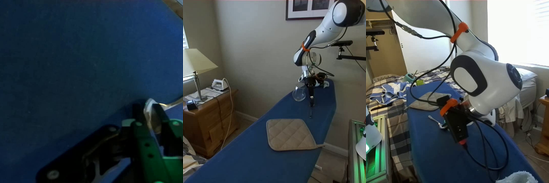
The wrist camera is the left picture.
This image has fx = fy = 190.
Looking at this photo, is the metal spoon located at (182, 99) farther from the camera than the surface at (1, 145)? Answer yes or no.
yes
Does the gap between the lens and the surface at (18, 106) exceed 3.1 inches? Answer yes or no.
yes
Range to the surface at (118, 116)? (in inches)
6 inches
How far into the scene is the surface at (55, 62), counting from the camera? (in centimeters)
12 centimeters
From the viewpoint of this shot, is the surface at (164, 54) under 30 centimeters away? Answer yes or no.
yes
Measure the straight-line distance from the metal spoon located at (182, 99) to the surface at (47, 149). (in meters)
0.20 meters
